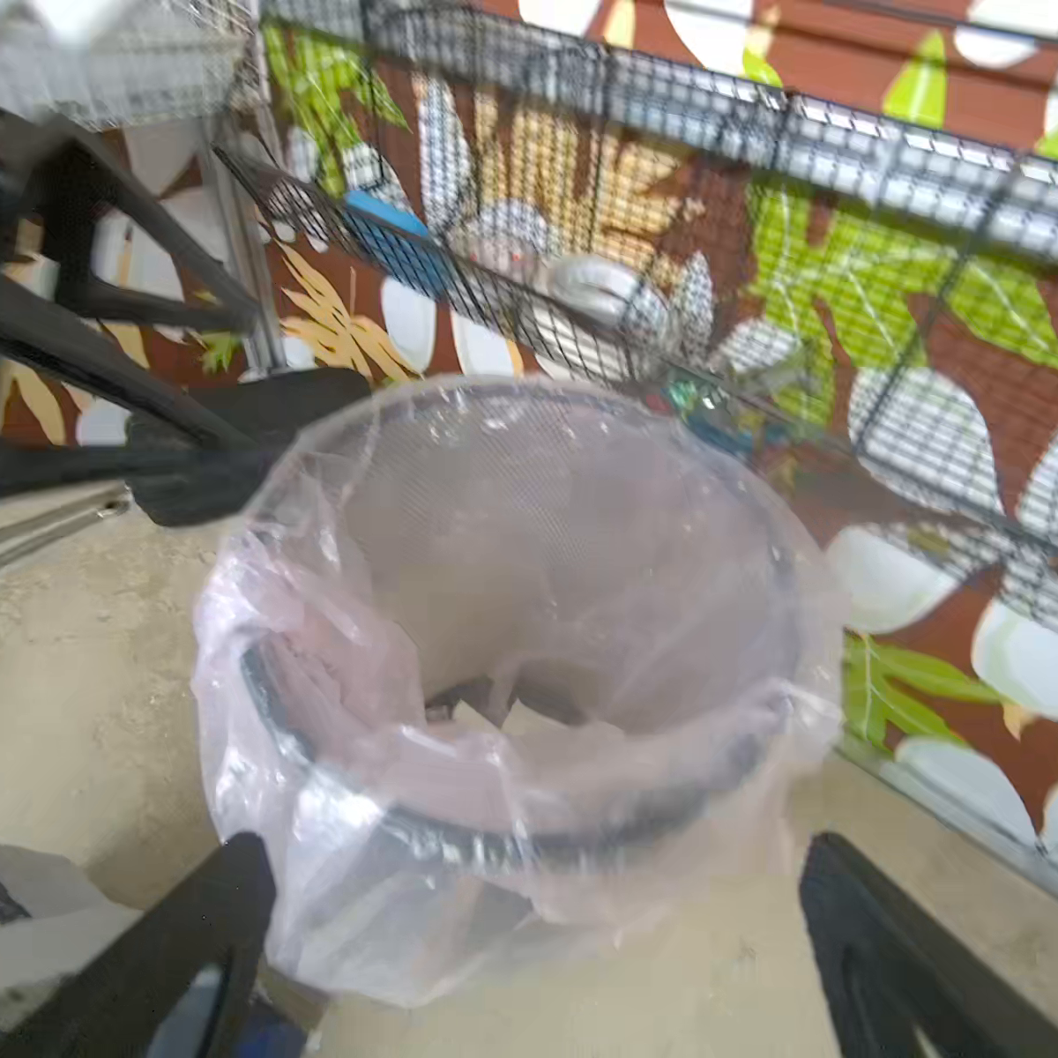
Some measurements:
The estimated width of the plastic-lined trash bin near [519, 614] is 0.26 m.
The distance from the camera to the plastic-lined trash bin near [519, 614] is 0.43 m.
